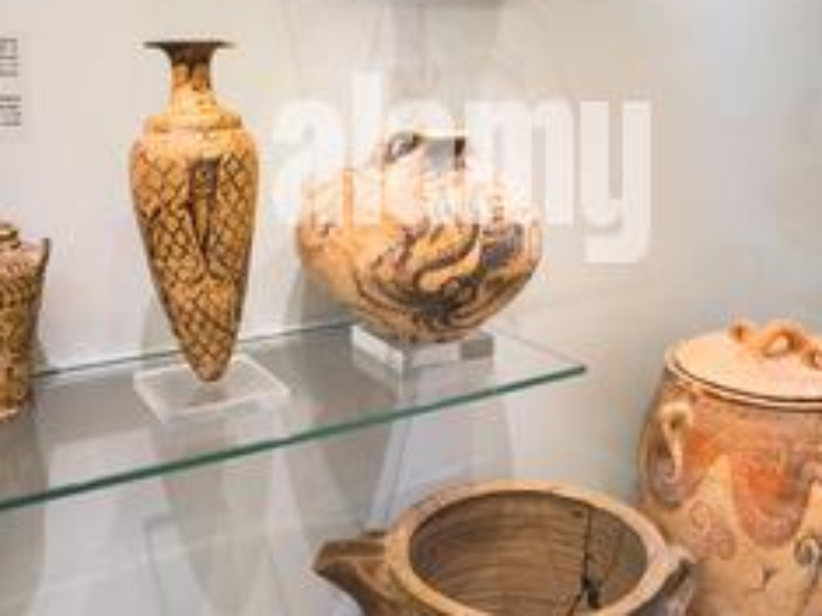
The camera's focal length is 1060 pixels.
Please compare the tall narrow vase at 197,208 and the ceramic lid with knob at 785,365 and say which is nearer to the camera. The closer one is the tall narrow vase.
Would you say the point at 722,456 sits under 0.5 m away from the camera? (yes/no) No.
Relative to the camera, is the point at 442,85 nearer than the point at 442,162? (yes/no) No.
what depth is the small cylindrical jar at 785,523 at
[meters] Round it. 1.15 m or so.
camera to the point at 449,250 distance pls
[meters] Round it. Close to 0.98 m.
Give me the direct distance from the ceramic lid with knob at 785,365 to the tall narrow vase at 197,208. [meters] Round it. Approximately 0.71 m.
